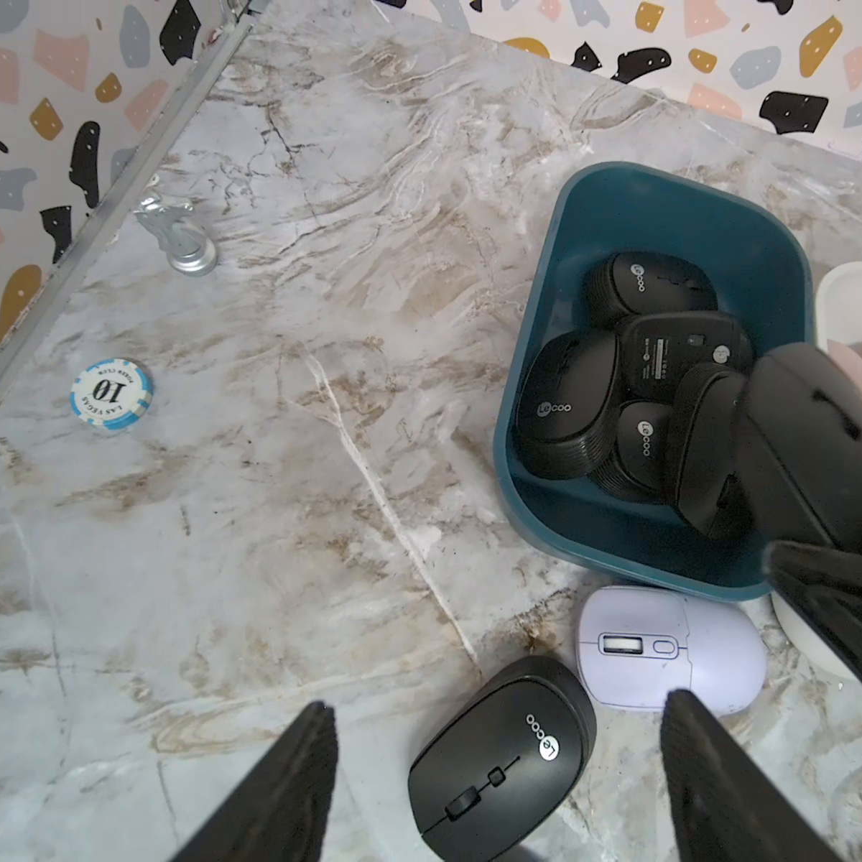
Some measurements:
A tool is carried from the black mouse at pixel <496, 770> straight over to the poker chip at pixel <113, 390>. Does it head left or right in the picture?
Left.
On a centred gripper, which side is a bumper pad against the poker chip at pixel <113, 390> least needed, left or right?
Right.
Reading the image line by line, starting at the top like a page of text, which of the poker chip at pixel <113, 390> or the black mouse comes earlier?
The poker chip.
